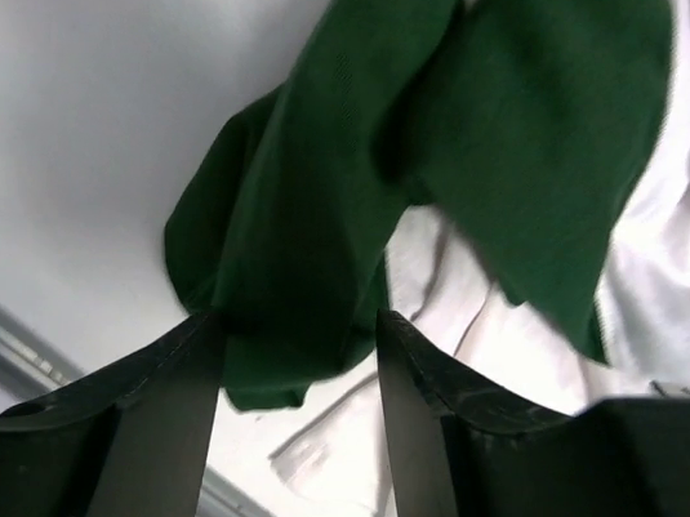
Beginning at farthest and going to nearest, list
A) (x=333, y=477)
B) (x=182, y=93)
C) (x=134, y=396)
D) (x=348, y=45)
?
(x=333, y=477) > (x=182, y=93) > (x=348, y=45) > (x=134, y=396)

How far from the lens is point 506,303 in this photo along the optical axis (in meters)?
0.196

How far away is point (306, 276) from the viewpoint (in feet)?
0.467

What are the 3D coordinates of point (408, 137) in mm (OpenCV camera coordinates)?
(16, -31, 131)

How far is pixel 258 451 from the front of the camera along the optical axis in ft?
0.896

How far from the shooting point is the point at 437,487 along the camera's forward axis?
65 mm

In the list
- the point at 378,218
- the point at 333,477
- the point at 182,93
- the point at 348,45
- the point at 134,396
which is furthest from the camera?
the point at 333,477

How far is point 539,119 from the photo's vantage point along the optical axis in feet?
0.418

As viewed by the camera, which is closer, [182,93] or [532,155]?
[532,155]

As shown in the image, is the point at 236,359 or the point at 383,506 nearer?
the point at 236,359

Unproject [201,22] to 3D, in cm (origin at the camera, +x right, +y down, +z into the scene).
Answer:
(-4.6, -7.6, 15.9)

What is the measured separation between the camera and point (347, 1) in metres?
0.121

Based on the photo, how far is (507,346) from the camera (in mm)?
210

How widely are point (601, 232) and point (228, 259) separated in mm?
107

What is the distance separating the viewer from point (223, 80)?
0.557 ft

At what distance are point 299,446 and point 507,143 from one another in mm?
204

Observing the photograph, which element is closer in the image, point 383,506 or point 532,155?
point 532,155

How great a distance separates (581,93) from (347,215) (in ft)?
0.213

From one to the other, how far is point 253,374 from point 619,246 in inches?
5.16

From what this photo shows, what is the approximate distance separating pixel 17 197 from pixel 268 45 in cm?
11.0

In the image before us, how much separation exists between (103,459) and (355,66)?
100mm

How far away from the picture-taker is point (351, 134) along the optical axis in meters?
0.131

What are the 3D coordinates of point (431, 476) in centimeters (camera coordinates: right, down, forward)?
(1.2, 3.0, 7.0)
